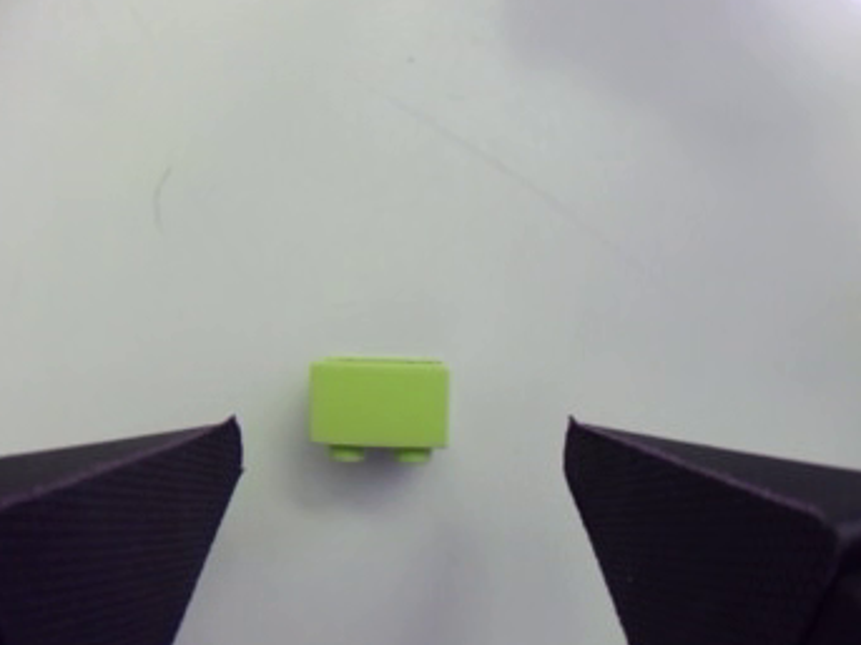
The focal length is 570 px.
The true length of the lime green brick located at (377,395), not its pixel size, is 3.1 cm.
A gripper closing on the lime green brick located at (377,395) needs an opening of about 2.0 cm.
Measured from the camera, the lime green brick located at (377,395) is 12.7 cm away.
